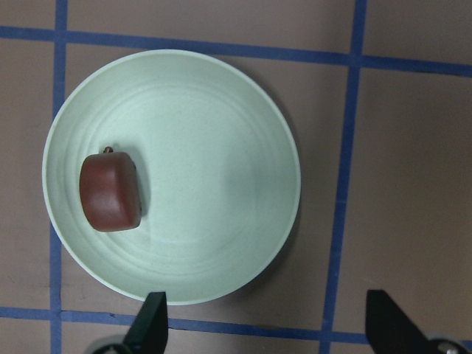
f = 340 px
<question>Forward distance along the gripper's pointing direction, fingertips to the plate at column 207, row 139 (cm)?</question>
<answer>Approx. 12.9 centimeters.</answer>
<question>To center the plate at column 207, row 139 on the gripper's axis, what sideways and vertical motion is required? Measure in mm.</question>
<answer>38 millimeters left / 76 millimeters up.</answer>
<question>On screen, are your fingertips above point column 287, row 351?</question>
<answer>Yes.</answer>
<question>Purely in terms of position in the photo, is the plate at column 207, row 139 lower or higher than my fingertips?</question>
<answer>Higher.</answer>
